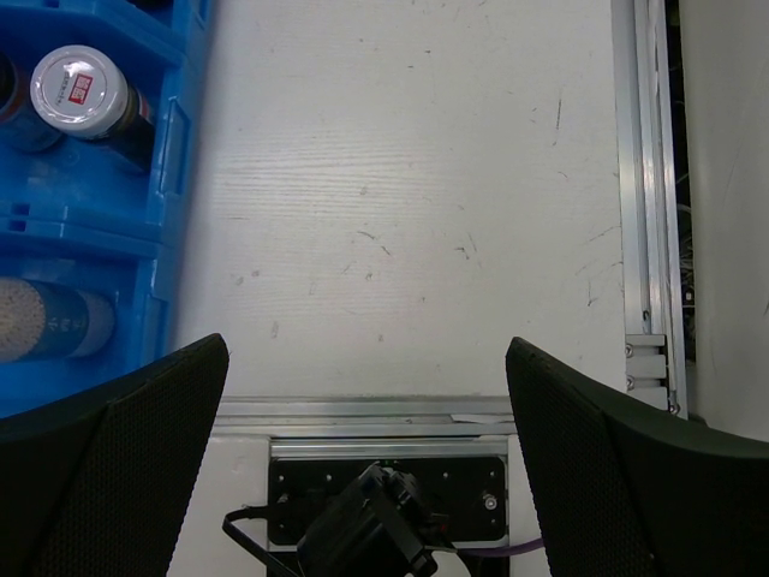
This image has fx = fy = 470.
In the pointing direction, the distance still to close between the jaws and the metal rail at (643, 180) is 30 cm.
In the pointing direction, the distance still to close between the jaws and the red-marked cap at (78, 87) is 23 cm.
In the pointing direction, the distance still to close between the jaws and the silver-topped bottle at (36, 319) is 9 cm.
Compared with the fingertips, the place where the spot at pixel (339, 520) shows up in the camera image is lower.
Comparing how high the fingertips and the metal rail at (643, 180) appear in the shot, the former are lower.
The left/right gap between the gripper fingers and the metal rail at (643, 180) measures 26 cm to the right.
